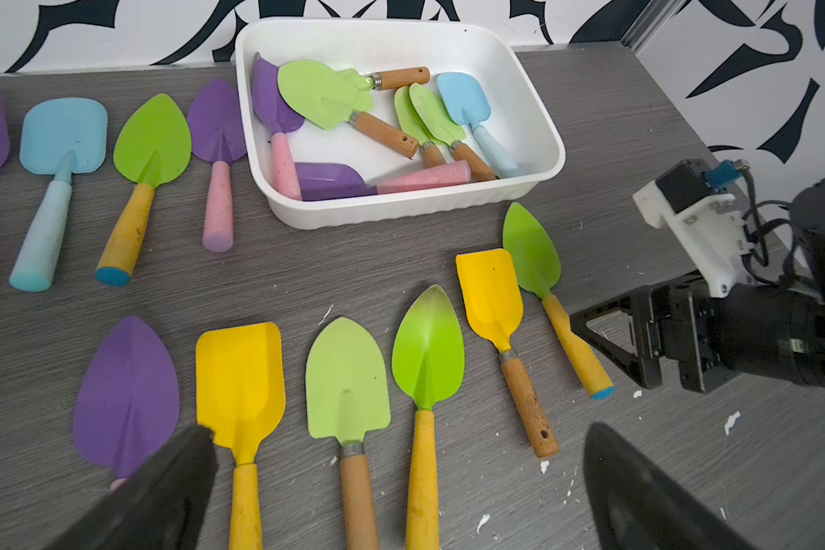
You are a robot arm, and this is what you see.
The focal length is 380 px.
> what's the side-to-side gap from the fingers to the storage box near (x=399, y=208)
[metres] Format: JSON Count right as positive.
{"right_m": 0.010}
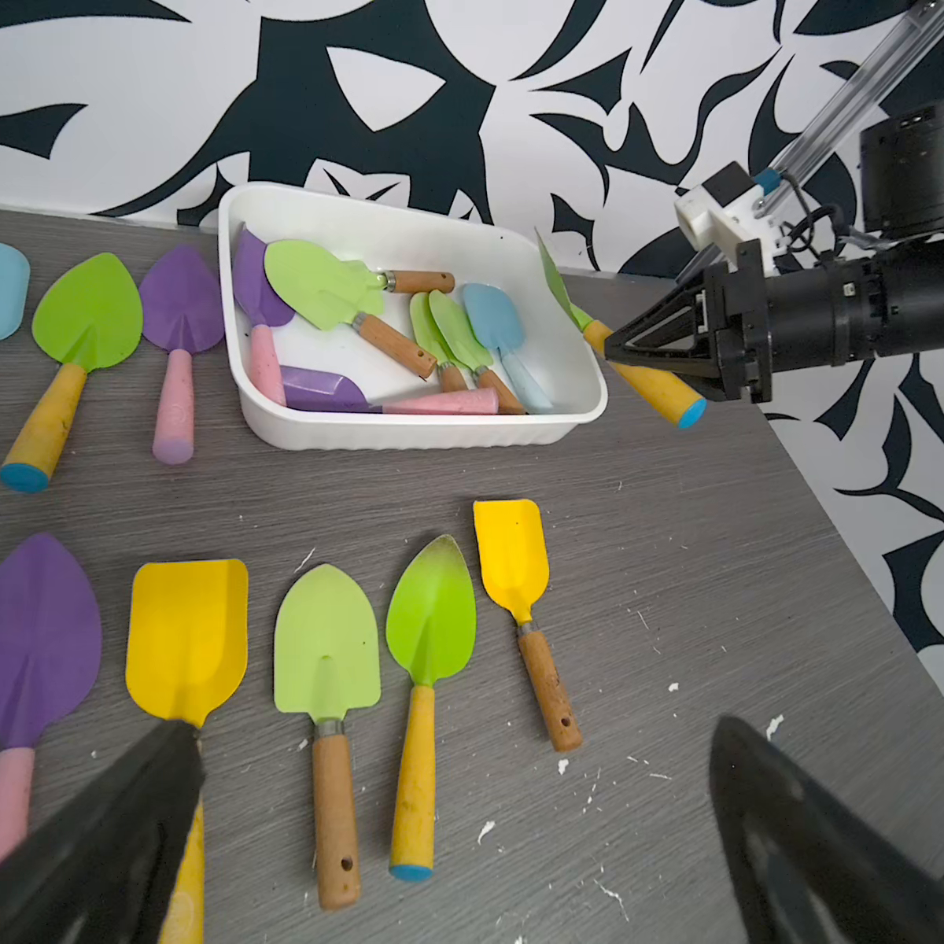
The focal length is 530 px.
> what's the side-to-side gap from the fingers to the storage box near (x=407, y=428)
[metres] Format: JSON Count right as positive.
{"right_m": -0.027}
